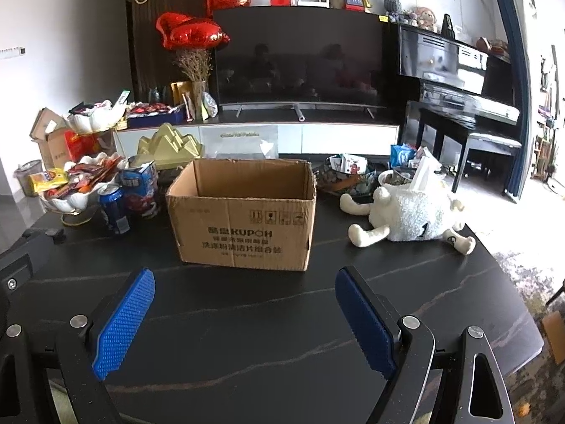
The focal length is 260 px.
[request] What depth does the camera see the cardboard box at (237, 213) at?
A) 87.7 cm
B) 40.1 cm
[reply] B
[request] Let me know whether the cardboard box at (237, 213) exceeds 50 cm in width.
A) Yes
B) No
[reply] B
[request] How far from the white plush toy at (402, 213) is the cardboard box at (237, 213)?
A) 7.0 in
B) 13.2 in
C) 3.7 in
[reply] B
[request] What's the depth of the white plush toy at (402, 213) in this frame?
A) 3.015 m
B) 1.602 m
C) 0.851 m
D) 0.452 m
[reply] D
